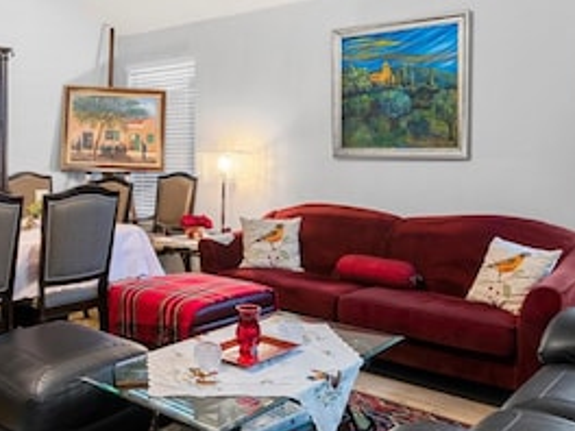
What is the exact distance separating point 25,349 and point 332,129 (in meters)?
3.02

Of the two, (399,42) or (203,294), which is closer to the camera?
(203,294)

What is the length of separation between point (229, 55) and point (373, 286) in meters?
2.39

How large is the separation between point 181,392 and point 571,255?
240 centimetres

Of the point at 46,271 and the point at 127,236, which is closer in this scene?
the point at 46,271

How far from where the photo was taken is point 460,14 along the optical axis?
440 cm

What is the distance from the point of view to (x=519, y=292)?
376cm

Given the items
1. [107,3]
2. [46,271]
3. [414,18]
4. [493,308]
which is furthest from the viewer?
[107,3]

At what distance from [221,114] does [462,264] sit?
235 cm

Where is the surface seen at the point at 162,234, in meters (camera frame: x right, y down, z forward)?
(-1.10, 0.16, 5.51)

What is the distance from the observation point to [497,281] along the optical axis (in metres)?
3.85

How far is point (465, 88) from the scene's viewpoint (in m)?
4.45

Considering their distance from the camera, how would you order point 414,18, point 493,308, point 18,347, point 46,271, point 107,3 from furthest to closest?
point 107,3
point 414,18
point 493,308
point 46,271
point 18,347

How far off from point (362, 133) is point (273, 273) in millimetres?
1235

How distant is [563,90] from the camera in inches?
164

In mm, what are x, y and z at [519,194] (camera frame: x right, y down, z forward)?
(1379, -154, 4373)

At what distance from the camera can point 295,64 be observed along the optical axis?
16.7ft

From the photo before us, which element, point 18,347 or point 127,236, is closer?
point 18,347

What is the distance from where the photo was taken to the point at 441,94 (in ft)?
14.9

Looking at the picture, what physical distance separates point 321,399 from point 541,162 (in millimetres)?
2510

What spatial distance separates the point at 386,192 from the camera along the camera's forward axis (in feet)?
15.8

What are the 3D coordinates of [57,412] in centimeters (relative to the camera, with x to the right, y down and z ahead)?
(-87, 75, 238)

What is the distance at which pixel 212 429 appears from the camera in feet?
6.78
